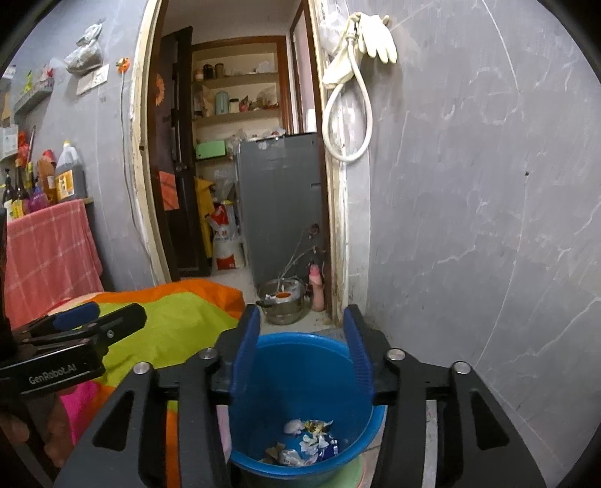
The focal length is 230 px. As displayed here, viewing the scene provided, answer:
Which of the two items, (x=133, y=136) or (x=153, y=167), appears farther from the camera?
(x=153, y=167)

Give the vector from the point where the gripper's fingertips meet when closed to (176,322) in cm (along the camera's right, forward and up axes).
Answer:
(-16.6, 14.3, -6.2)

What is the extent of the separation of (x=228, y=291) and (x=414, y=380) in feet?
1.309

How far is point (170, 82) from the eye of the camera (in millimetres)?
1117

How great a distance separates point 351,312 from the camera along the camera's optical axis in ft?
0.363

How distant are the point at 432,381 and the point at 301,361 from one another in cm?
37.3

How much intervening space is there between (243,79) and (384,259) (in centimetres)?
194.6

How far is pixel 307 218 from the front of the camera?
120.3cm

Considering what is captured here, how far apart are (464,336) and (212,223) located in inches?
63.84

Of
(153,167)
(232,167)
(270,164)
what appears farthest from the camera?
(232,167)

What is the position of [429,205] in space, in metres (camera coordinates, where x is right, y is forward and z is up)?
(0.337, 0.516, 0.114)

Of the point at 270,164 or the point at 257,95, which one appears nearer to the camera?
the point at 270,164

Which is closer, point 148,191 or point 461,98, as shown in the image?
point 461,98

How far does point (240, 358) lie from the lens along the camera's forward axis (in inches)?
3.15

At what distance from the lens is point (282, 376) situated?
16.13 inches

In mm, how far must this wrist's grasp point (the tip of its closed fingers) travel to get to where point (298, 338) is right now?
292

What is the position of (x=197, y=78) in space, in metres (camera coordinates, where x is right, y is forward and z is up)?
(-0.894, 1.487, 1.528)

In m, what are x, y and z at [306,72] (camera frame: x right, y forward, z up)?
(0.062, 1.302, 1.280)

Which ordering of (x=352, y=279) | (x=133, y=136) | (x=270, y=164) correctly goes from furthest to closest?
(x=270, y=164)
(x=352, y=279)
(x=133, y=136)

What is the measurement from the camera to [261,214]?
1.142m

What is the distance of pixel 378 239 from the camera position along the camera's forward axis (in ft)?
2.690

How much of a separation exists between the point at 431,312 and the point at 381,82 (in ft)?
2.361

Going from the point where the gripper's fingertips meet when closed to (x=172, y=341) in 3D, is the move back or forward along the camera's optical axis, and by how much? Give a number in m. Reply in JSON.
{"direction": "forward", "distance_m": 0.106}

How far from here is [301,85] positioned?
1.506m

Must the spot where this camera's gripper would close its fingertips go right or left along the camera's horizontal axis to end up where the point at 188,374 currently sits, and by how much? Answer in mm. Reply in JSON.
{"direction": "left", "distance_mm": 39}

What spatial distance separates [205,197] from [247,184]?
659mm

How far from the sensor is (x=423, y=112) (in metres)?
0.444
